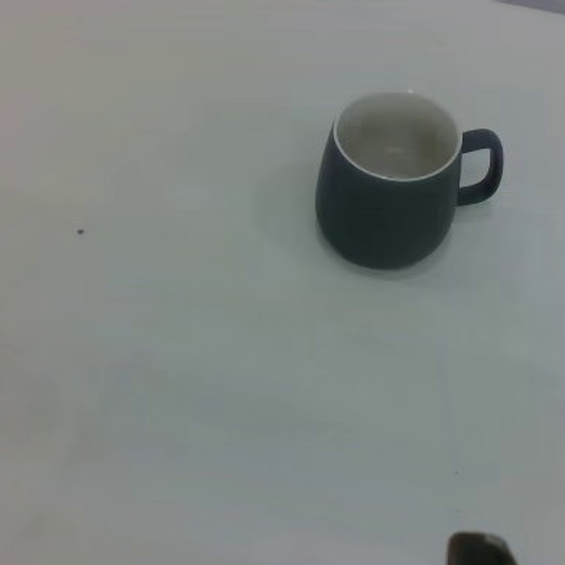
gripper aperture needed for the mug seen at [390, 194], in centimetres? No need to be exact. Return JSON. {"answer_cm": 9}
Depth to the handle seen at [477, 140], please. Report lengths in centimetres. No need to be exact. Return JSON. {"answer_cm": 59}
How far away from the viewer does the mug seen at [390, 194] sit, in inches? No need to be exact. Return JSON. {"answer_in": 20}
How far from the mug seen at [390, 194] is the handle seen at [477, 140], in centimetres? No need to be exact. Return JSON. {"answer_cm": 11}
